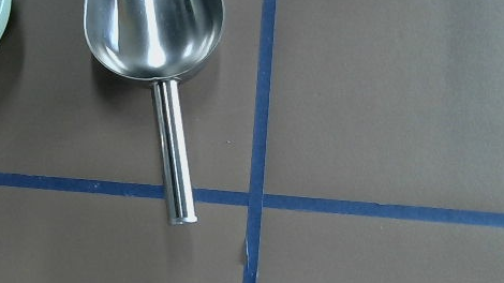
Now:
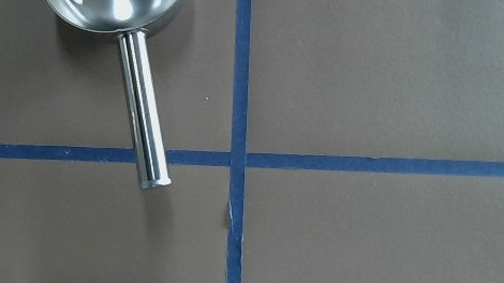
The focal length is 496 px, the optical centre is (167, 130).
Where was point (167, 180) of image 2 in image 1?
[194, 218]
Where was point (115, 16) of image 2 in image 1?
[149, 63]
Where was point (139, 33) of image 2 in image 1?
[172, 82]
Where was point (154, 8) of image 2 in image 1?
[185, 57]
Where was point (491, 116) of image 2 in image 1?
[490, 170]
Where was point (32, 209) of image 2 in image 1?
[60, 238]
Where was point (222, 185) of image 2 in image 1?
[240, 224]
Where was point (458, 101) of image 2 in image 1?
[460, 155]
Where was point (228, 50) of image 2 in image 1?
[250, 98]
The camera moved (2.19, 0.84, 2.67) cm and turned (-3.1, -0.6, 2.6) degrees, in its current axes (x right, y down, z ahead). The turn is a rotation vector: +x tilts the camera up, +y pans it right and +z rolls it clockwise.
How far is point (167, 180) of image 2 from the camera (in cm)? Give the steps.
In image 1: (194, 218)
Lens distortion: small
With the camera's turn undone = (194, 218) rotated by (3.1, 0.6, -2.6) degrees = (202, 189)
Shift in x = 202 - 167 = 35 px
Pixels from centre = 202 - 167 = 35 px
Depth = (focal length · move right - pixels from centre · move ahead) / shift = (496 · 2.19 - 35 · 2.67) / 35 = (1086.24 - 93.45) / 35 = 992.79 / 35 = 28.4 cm
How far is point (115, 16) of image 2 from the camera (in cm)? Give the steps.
In image 1: (149, 63)
Lens distortion: small
With the camera's turn undone = (149, 63) rotated by (3.1, 0.6, -2.6) degrees = (150, 36)
Shift in x = 150 - 115 = 35 px
Pixels from centre = 150 - 167 = -17 px
Depth = (focal length · move right - pixels from centre · move ahead) / shift = (496 · 2.19 - (-17) · 2.67) / 35 = (1086.24 - (-45.39)) / 35 = 1131.63 / 35 = 32.3 cm
